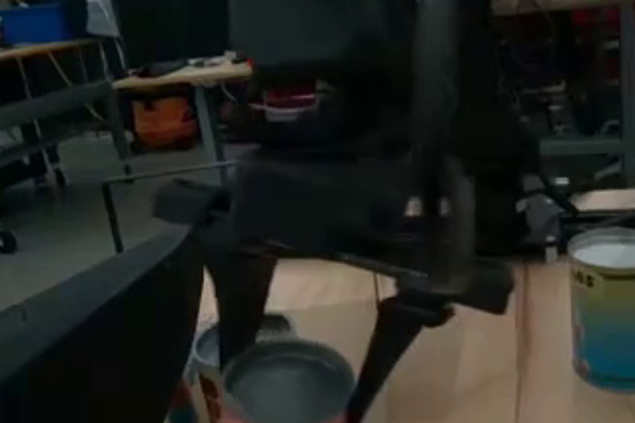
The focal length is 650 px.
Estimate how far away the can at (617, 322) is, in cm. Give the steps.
Real size ~ 11.5 cm
Opposite edges: (612, 228), (621, 389)
Apparent size = sqrt((621 - 612)**2 + (389 - 228)**2) = 161 px
Depth = focal length * real size / apparent size = 650 * 11.5 / 161 = 46.4 cm
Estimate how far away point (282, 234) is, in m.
0.259
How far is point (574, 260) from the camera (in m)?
0.458
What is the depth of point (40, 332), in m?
0.067
